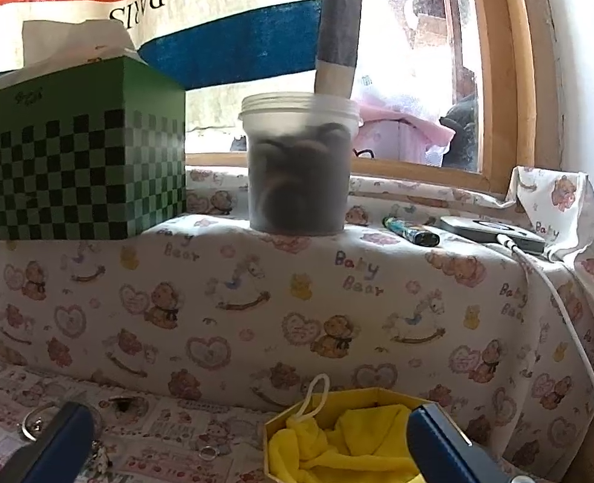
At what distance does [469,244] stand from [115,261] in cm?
27.4

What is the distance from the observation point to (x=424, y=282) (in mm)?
248

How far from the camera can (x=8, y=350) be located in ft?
0.93

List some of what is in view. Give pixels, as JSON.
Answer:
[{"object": "small ring", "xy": [208, 452]}, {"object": "white cable", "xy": [580, 349]}]

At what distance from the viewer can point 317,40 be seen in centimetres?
25.1

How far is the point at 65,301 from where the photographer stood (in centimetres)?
27.3

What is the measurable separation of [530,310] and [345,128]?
193 mm

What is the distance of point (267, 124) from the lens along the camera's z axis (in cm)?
26.0

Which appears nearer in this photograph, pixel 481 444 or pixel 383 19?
pixel 481 444

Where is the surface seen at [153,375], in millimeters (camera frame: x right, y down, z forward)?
(-121, 112, 282)

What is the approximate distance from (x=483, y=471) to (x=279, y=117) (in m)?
0.24

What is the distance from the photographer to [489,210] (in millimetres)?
354

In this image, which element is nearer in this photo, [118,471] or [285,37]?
[118,471]

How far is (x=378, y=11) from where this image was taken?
405 mm

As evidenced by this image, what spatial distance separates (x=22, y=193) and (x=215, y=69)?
0.651ft

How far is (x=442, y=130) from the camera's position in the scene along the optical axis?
0.45 meters

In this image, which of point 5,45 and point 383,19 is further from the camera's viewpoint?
point 383,19

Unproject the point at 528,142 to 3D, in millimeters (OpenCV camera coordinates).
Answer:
(263, -120, 351)
